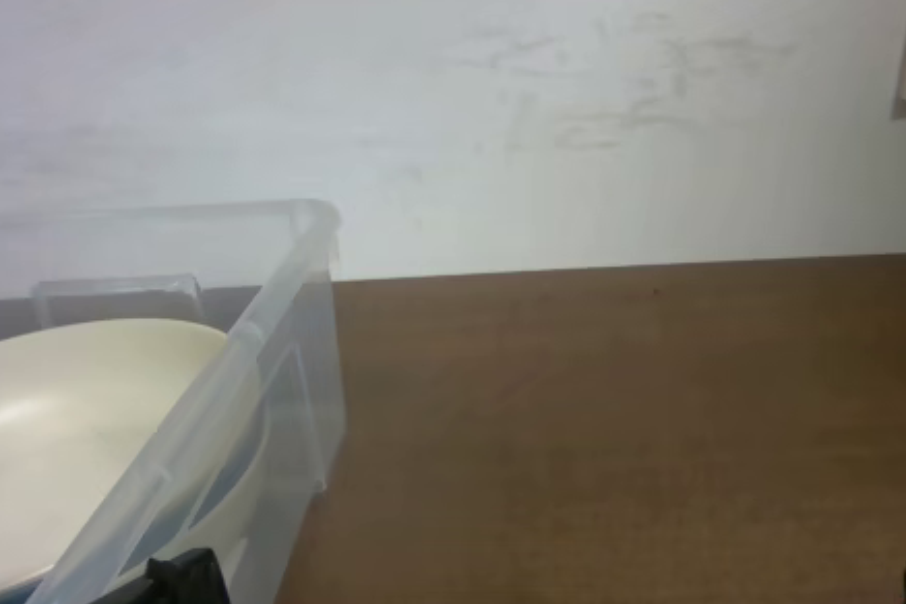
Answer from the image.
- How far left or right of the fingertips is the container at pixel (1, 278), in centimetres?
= 32.0 left
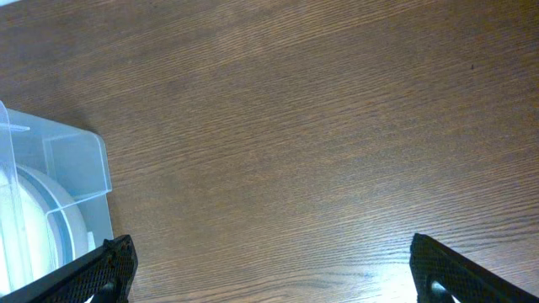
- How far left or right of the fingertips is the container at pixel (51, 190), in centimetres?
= 22.2 left
